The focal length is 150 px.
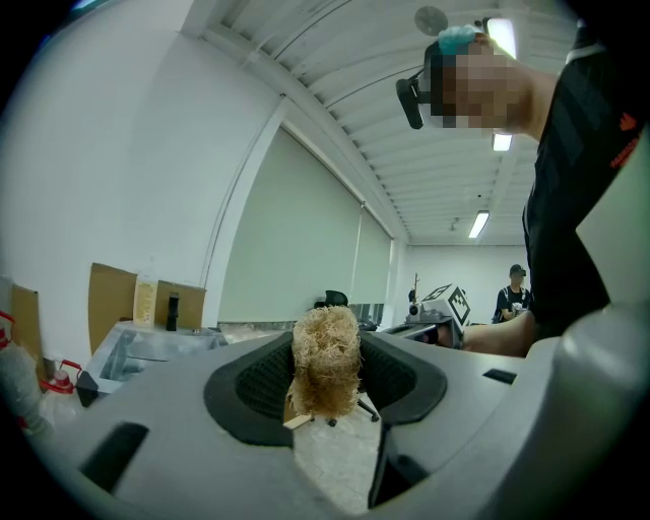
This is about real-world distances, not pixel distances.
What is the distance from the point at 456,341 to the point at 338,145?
2043 millimetres

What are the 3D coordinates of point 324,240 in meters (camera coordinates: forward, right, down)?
(1.768, 0.003, -0.189)

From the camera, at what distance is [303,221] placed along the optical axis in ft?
5.009

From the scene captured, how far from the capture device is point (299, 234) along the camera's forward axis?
1.481 meters

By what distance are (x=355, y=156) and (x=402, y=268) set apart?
2973 millimetres

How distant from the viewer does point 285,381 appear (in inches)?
3.50

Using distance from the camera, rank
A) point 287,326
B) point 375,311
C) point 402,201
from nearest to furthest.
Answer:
point 287,326 → point 402,201 → point 375,311

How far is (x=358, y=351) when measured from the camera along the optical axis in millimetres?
95

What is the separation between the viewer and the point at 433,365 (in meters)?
0.055

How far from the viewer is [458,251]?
3.135 metres

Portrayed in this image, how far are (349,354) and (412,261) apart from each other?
170.65 inches

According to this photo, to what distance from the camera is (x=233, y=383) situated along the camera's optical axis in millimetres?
47

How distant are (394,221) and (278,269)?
2.789 metres

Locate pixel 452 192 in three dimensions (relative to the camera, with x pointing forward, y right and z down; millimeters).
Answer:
(1999, 2122, -1061)

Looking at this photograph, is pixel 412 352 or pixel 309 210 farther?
pixel 309 210

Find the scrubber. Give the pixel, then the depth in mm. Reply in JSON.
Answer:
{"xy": [325, 358], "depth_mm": 90}

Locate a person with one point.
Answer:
[516, 289]

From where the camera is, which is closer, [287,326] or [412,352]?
[412,352]

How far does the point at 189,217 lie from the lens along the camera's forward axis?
652 millimetres
